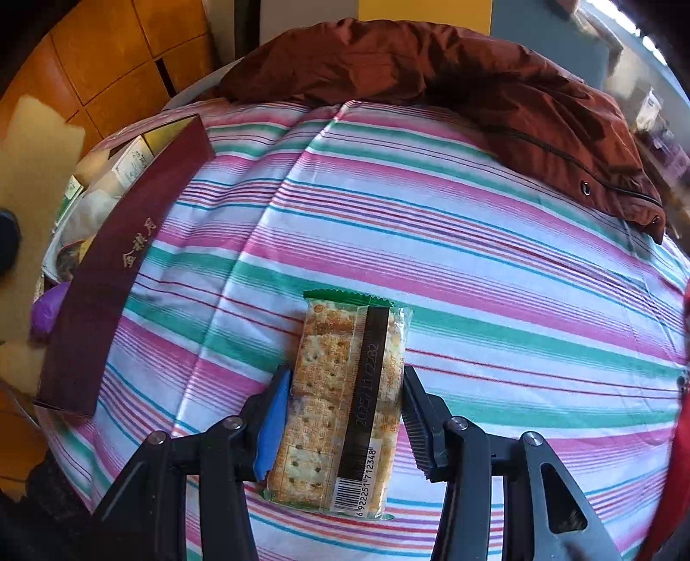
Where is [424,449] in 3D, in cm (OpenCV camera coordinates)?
(2.4, 4.4, 6.9)

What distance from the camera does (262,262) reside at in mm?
148

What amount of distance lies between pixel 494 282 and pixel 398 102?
0.231 meters

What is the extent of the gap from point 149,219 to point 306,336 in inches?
6.08

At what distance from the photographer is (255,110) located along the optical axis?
0.247 meters

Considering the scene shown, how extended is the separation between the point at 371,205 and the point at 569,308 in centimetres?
15.3

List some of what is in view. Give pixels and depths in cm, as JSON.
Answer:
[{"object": "striped sheet", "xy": [474, 258], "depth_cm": 14.6}, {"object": "dark red box", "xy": [116, 276], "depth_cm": 13.1}]

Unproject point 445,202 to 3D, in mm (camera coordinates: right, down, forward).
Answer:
(70, -70, 166)

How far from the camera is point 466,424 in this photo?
7.2cm

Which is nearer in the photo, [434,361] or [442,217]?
[434,361]

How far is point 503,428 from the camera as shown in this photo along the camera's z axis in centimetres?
10.5

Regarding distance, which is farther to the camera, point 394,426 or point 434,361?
point 434,361

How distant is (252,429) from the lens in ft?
0.238

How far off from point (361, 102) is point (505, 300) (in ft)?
0.843

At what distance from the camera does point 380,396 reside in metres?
0.098

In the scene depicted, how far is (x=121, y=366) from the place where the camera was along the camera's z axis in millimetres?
126

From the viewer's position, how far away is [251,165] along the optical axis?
0.672 ft

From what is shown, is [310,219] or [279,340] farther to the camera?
[310,219]
